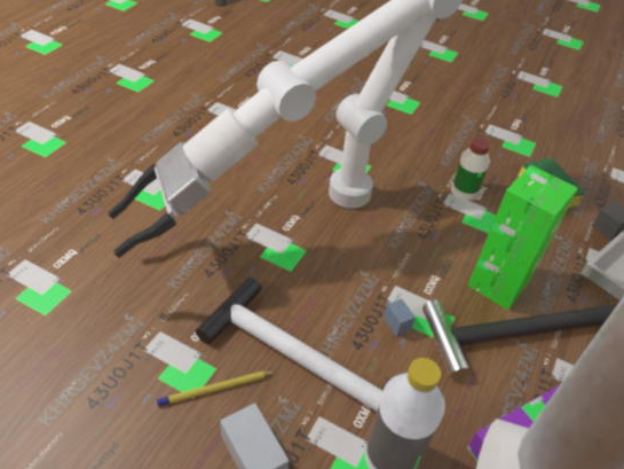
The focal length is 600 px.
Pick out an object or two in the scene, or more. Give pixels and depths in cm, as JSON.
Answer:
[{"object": "hammer", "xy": [283, 343], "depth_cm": 77.5}, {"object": "block", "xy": [254, 448], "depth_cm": 65.8}, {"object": "cube", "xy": [613, 220], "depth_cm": 96.8}]

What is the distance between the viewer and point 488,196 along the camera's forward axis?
104.0cm

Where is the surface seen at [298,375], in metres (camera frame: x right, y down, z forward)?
(-0.018, 0.181, 0.770)

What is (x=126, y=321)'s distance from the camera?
0.809 m

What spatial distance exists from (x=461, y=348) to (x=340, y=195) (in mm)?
312

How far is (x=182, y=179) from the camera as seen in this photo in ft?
2.456

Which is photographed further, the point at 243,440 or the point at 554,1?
the point at 554,1

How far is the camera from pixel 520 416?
706mm

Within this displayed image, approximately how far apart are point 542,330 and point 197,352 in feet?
1.540

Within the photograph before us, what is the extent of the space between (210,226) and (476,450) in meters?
0.502

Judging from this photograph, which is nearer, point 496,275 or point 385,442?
point 385,442

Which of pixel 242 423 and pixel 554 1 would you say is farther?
pixel 554 1

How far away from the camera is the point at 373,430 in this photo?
0.653 m

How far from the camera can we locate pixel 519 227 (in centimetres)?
77.8

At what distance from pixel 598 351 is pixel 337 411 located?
41.4 cm

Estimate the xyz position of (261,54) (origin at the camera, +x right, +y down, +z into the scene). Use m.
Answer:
(-0.109, -0.390, 1.313)

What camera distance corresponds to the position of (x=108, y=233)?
3.009ft

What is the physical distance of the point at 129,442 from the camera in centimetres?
69.4
